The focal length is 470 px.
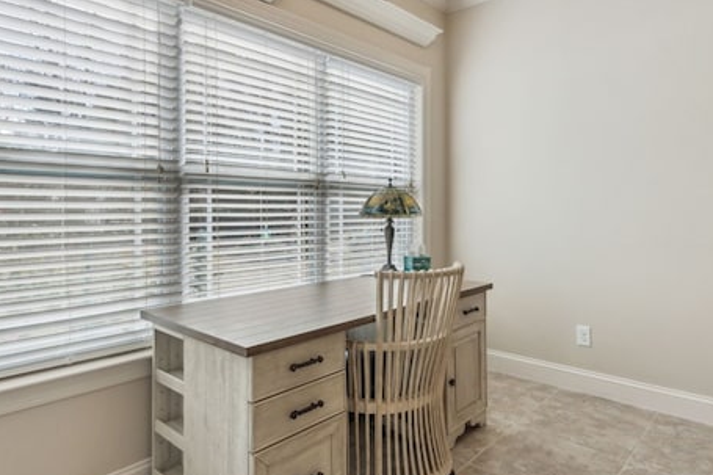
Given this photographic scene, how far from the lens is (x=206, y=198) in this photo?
2.09 metres

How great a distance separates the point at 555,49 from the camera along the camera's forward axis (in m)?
3.00

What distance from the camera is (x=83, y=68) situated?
5.51 feet

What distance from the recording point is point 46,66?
62.6 inches

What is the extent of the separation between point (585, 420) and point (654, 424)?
0.35 metres

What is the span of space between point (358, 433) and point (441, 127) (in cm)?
239

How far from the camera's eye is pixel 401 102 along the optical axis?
3.24m

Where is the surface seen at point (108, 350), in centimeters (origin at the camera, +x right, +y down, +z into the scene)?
(-95, 43, 181)

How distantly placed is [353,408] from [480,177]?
6.92 ft

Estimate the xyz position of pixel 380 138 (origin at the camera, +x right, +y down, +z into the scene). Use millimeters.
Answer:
(152, -657, 3068)

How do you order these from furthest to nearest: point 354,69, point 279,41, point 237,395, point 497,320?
point 497,320 → point 354,69 → point 279,41 → point 237,395

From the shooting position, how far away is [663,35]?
2.60m

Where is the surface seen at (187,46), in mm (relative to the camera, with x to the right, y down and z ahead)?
(-739, -835, 1976)

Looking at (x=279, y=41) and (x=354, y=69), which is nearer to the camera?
(x=279, y=41)

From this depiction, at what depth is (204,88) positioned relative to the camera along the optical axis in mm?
2046

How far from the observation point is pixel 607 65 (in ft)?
9.18

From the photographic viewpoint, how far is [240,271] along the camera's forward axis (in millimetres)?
2261

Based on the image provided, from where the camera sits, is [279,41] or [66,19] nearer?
[66,19]

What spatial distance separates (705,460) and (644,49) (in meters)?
2.12

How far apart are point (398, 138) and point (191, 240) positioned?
1.71 m

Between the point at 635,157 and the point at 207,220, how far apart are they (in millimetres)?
2405

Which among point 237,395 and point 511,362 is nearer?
point 237,395

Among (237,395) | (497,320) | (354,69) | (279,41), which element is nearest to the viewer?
(237,395)
